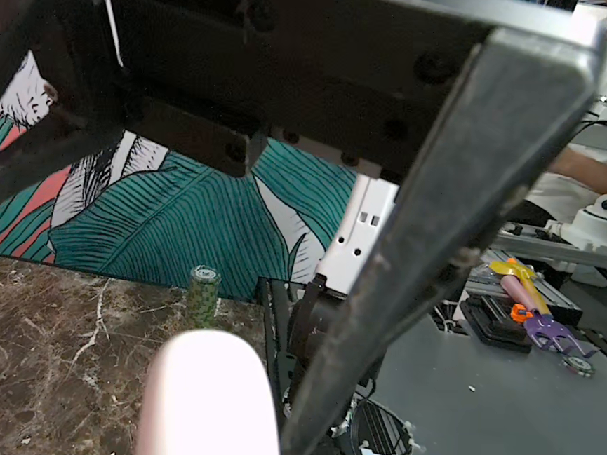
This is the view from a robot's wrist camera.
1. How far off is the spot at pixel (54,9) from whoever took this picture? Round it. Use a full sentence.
The spot at pixel (54,9) has a depth from the camera of 12cm.
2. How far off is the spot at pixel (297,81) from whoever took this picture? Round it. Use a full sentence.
The spot at pixel (297,81) has a depth from the camera of 13cm.
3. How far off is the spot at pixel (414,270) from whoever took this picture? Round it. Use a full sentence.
The spot at pixel (414,270) has a depth from the camera of 9cm.
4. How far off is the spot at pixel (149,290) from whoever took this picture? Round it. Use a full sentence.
The spot at pixel (149,290) has a depth from the camera of 66cm.
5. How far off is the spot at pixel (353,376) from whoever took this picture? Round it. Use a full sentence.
The spot at pixel (353,376) has a depth from the camera of 8cm.
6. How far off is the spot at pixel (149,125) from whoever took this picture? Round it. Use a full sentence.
The spot at pixel (149,125) has a depth from the camera of 16cm.
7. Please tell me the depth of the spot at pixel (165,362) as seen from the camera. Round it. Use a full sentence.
The picture puts the spot at pixel (165,362) at a depth of 7cm.
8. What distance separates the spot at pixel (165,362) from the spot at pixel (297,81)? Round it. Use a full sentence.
The estimated distance from the spot at pixel (297,81) to the spot at pixel (165,362) is 9cm.
